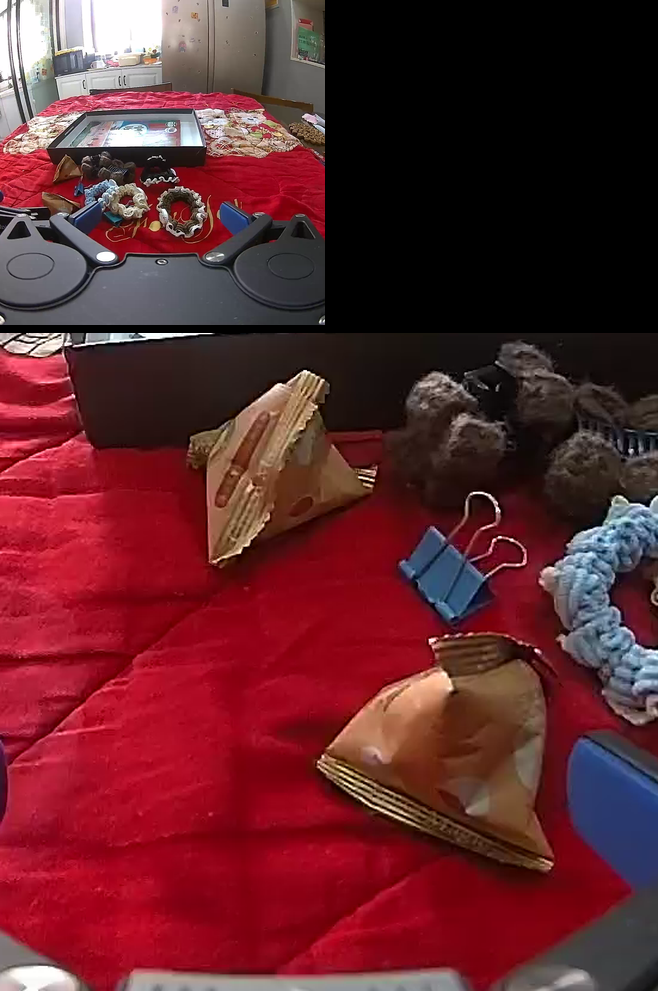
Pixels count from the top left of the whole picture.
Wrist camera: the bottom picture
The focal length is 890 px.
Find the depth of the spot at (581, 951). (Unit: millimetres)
72
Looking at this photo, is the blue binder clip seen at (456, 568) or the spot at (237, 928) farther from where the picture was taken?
blue binder clip seen at (456, 568)
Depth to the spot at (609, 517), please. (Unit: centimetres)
23.5
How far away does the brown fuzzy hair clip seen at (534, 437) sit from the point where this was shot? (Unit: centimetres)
25.5
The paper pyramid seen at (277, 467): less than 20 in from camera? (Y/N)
Y.
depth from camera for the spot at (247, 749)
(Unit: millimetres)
211
